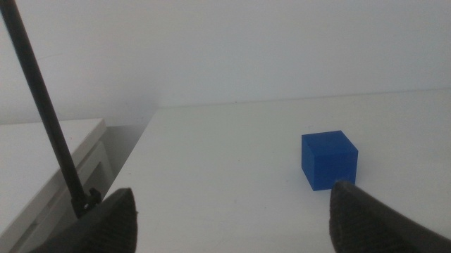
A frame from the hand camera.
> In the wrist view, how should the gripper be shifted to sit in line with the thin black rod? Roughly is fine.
25 cm to the left / 7 cm up
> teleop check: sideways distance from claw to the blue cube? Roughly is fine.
12 cm to the right
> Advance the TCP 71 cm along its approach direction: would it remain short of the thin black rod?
No
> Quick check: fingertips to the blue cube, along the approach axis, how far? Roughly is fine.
23 cm
